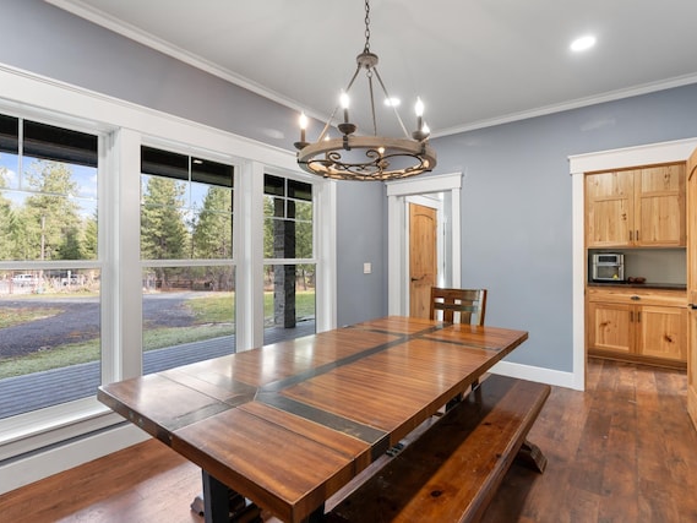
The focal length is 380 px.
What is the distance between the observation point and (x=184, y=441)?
1.09 meters

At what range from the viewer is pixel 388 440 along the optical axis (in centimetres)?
109

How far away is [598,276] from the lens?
4795 millimetres

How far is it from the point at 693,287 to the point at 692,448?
1.12 metres

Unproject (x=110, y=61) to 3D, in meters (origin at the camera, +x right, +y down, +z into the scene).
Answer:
(-1.49, -1.26, 2.42)

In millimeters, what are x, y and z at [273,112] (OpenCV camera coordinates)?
(-667, -1346, 3410)

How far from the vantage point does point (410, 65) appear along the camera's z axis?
2.82 meters

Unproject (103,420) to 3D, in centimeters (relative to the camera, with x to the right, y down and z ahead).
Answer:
(-154, 101, 243)

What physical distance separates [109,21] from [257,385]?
2.41 m

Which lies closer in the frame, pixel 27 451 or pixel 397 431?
pixel 397 431

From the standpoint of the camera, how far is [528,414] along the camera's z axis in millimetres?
1944

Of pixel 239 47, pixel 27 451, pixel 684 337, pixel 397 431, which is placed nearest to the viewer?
pixel 397 431

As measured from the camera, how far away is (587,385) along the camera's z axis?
359cm

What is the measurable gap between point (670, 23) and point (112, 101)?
3538mm

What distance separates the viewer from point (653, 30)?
7.65ft

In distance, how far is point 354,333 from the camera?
2428 mm

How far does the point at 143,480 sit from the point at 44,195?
1763mm

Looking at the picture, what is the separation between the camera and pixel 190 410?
4.18ft

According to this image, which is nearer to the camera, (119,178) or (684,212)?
(119,178)

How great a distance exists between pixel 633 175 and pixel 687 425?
9.39ft

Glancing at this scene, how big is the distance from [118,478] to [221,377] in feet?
4.08

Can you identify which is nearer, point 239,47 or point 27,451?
point 27,451

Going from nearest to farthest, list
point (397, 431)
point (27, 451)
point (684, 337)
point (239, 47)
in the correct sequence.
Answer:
point (397, 431) < point (27, 451) < point (239, 47) < point (684, 337)
